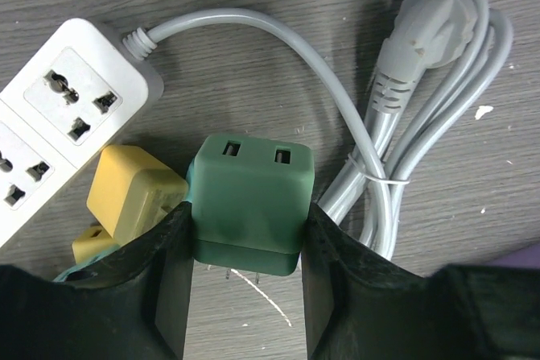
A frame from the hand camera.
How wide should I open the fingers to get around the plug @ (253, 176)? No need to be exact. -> about 0.04 m
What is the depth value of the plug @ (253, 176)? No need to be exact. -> about 0.11 m
